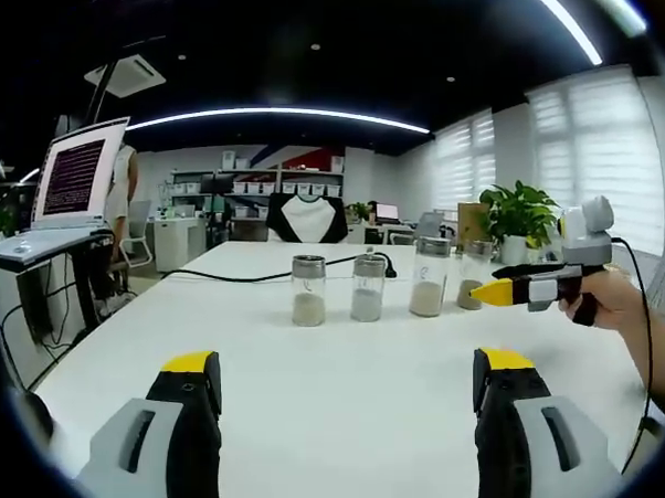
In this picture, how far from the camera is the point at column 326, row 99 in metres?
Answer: 3.19
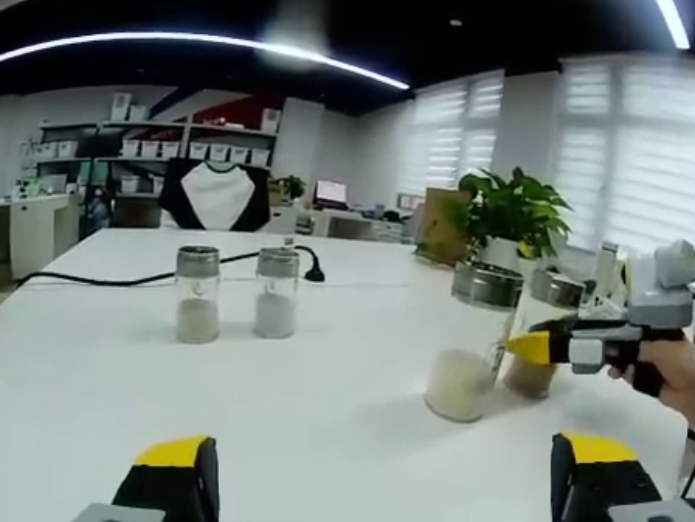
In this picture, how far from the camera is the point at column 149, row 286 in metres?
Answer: 0.42
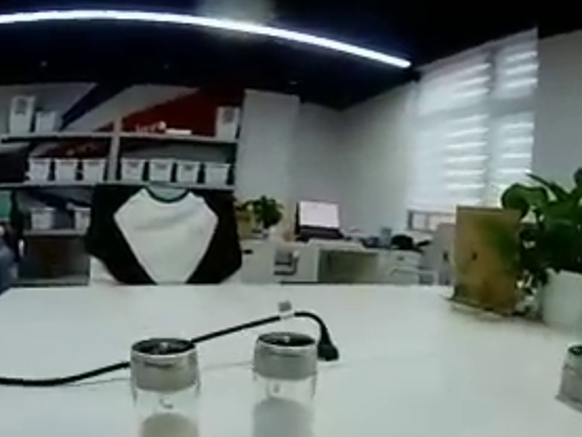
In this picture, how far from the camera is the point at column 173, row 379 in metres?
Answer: 0.25
